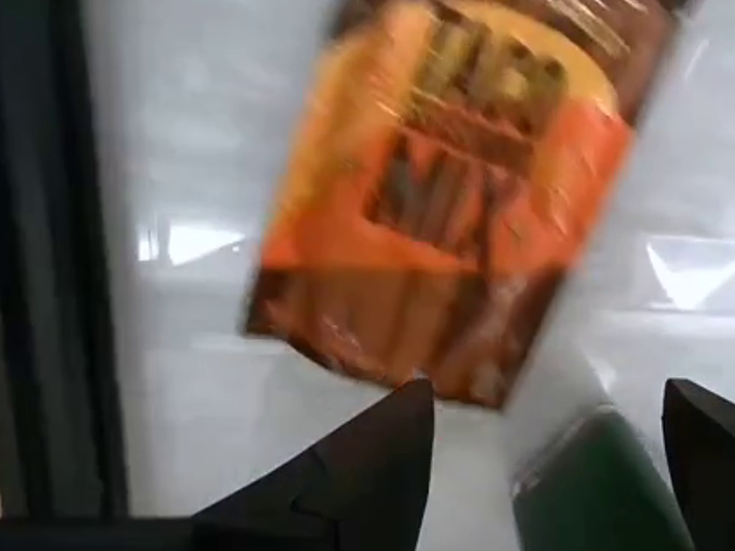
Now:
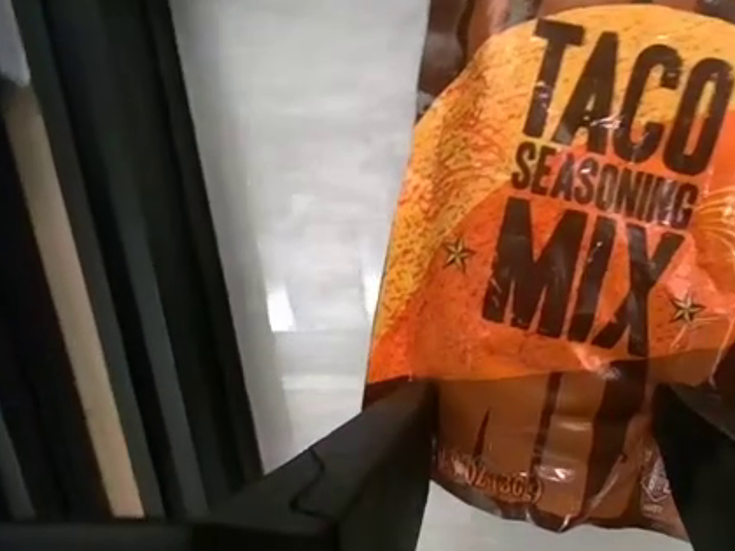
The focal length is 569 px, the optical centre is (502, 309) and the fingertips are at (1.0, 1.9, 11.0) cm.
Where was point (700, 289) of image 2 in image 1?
[530, 224]
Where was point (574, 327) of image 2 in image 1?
[439, 238]
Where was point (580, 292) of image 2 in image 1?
[445, 212]
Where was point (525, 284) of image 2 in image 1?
[404, 199]
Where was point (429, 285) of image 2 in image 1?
[322, 189]
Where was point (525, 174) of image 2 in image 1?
[413, 116]
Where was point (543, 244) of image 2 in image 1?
[421, 171]
